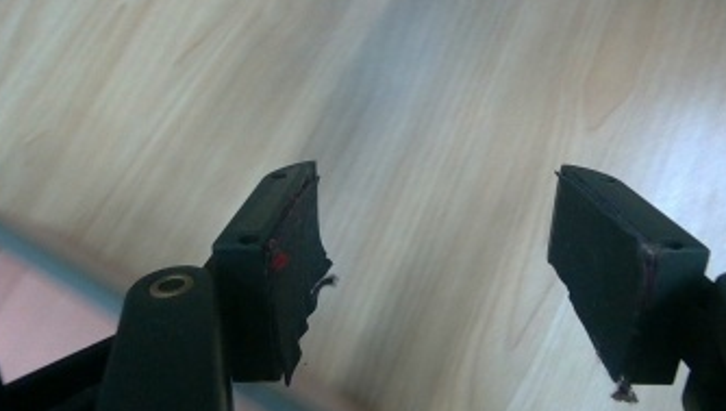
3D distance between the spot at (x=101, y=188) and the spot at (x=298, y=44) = 0.13 meters.
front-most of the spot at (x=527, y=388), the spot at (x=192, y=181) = The spot at (x=527, y=388).
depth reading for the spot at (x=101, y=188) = 0.27 meters.
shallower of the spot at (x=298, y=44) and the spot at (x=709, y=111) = The spot at (x=709, y=111).
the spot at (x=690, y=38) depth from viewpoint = 0.22 meters.
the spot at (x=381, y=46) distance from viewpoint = 0.25 meters.
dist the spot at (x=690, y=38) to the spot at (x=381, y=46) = 0.16 meters.
